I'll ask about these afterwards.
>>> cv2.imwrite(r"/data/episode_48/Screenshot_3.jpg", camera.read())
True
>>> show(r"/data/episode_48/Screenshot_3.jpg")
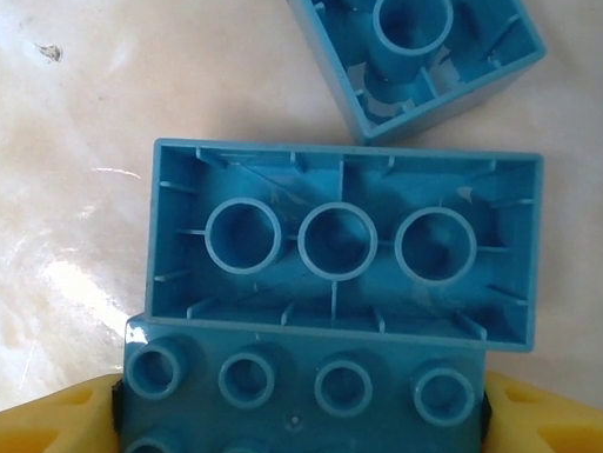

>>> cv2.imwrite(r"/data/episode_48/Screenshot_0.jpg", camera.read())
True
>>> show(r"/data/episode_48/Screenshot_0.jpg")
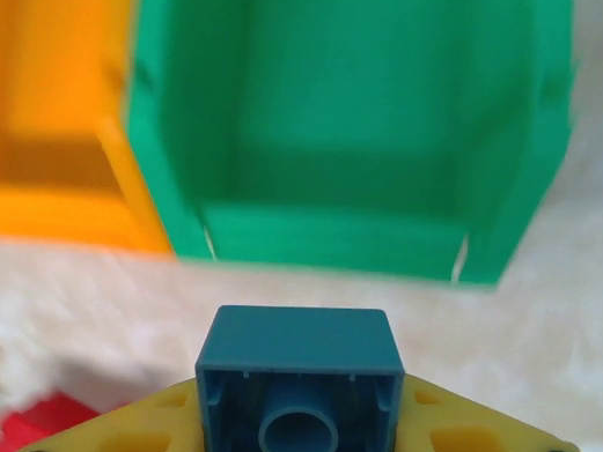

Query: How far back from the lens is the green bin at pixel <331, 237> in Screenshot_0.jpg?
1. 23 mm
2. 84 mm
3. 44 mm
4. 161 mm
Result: 4
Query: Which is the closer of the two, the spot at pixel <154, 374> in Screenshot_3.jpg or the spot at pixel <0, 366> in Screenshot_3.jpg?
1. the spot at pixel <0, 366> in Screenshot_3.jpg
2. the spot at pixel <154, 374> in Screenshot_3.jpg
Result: 2
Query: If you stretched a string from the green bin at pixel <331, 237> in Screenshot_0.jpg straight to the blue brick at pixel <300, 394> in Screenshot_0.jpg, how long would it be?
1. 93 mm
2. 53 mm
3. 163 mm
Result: 1
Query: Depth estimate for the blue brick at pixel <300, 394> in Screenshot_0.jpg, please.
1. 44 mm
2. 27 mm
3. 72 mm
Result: 3
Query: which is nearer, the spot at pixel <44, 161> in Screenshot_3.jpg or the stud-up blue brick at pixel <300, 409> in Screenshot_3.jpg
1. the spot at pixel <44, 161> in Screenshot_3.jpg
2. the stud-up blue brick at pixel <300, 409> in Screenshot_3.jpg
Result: 2
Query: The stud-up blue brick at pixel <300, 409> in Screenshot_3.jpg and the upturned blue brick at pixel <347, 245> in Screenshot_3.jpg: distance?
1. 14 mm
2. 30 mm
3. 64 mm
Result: 2
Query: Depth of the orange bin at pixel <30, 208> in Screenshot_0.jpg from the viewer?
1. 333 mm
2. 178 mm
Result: 2
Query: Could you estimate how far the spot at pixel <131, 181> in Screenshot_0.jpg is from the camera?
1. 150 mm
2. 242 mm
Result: 1
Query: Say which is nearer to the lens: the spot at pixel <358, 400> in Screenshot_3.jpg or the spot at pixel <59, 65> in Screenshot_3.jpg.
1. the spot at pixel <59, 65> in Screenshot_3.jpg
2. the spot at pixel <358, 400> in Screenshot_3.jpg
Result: 2
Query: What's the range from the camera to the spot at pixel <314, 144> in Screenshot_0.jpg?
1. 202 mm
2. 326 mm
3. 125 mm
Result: 1
